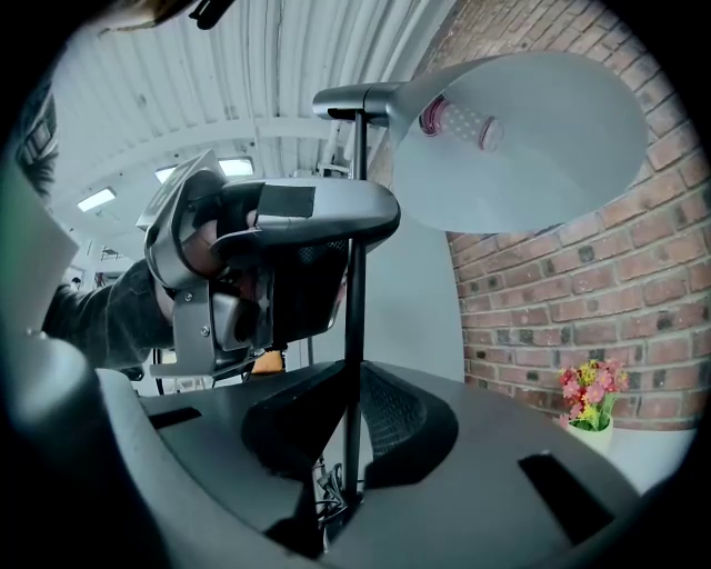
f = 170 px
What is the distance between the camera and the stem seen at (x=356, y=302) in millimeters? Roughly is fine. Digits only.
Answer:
89
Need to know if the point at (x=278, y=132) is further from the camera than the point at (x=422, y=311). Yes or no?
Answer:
Yes.
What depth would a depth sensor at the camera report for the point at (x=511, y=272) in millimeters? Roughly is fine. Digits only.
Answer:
383
